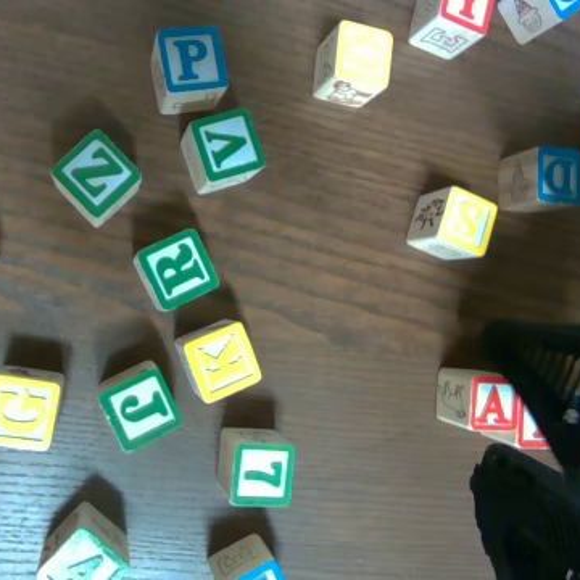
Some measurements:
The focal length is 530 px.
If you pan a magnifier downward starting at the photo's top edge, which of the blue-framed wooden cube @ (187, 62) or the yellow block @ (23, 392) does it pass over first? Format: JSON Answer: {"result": "the blue-framed wooden cube"}
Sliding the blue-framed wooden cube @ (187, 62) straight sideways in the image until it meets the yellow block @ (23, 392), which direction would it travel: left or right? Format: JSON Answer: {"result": "left"}
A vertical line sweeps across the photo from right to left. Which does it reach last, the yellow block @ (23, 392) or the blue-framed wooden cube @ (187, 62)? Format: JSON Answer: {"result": "the yellow block"}
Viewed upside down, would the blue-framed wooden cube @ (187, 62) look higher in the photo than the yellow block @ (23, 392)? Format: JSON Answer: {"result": "no"}
